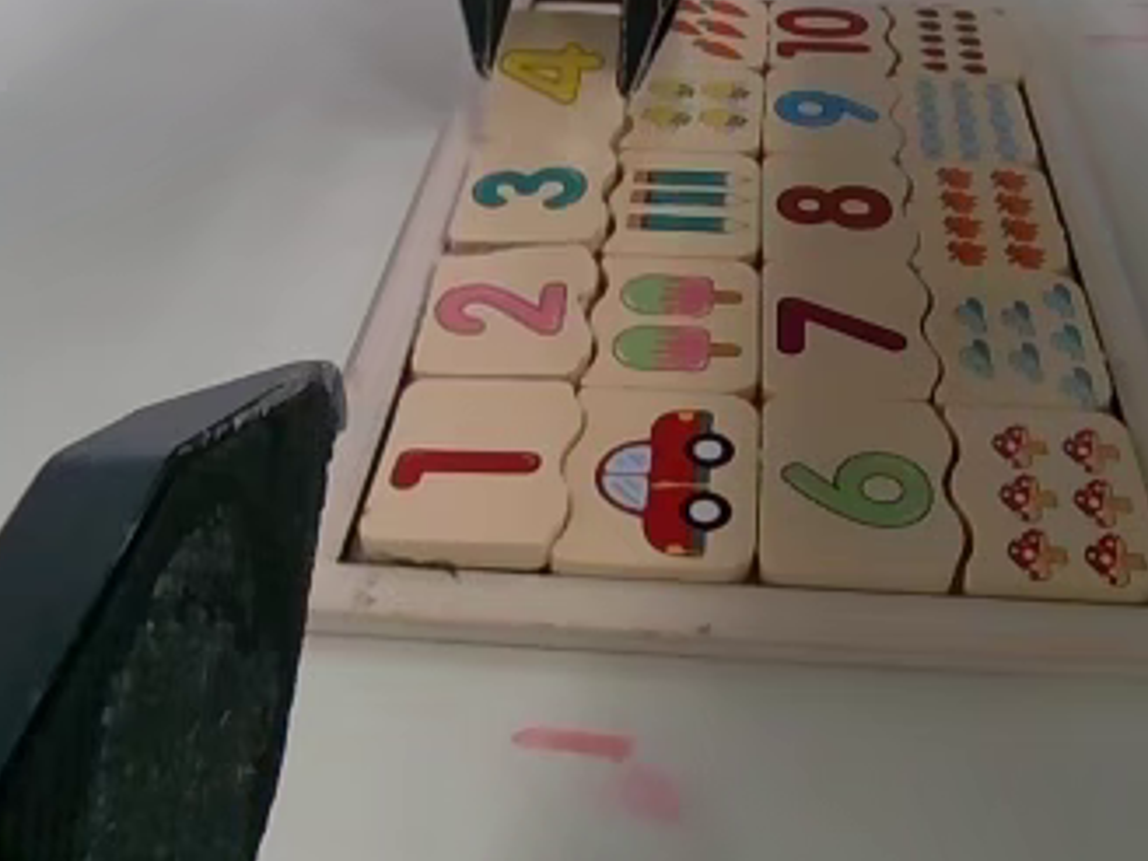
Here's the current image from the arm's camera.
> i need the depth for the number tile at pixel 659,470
0.200 meters
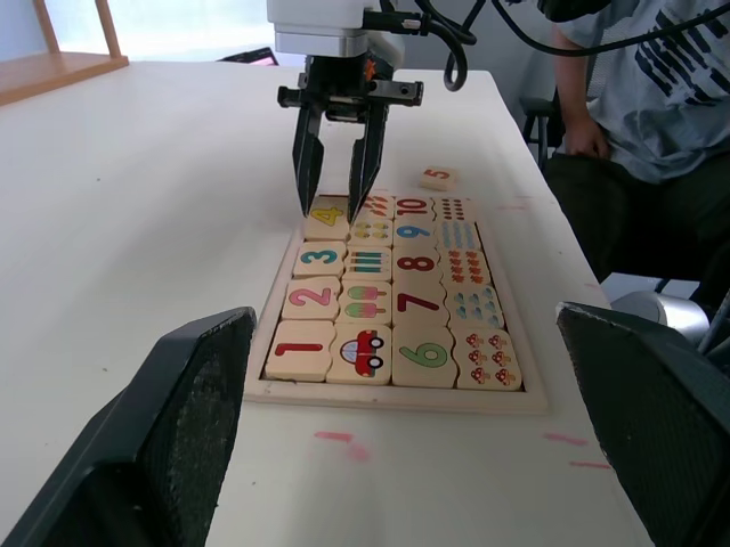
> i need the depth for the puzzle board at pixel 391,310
0.229 meters
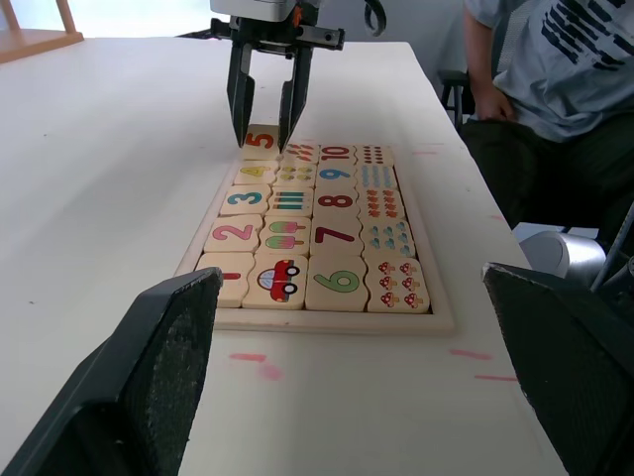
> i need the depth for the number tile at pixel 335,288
0.183 meters
